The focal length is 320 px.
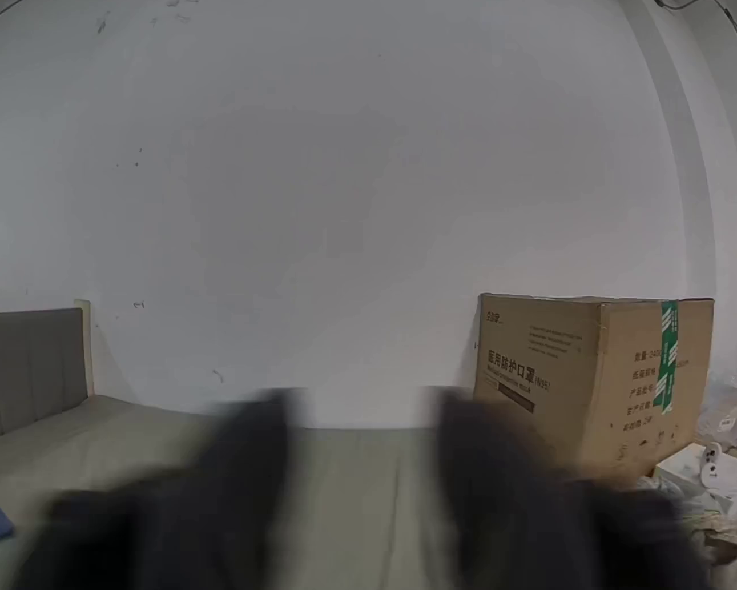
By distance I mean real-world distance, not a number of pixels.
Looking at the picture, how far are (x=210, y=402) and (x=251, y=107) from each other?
1.112 m

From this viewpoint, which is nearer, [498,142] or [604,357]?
[604,357]

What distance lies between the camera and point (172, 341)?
3.416 feet

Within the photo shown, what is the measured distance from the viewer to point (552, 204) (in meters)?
1.137

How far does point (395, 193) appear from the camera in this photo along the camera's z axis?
1091mm

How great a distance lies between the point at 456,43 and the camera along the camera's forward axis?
42.33 inches

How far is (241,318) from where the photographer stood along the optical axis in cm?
106.3

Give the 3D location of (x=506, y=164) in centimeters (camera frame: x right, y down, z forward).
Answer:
(53.9, -49.6, 111.6)

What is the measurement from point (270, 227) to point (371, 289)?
0.407 m

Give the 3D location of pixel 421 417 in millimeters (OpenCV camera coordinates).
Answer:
(192, 453, 1136)

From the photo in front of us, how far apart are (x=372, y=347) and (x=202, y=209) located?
77.5 centimetres

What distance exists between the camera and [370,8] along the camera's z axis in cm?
104.4

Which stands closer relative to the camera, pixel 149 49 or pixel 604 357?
pixel 604 357

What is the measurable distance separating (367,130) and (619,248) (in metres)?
1.211

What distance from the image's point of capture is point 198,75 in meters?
1.000

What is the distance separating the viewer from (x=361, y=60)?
41.57 inches

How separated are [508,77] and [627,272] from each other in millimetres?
1022

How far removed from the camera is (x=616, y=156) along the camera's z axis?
1144mm

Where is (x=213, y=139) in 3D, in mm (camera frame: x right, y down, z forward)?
(-581, -567, 1024)

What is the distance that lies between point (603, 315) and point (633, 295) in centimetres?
99.0
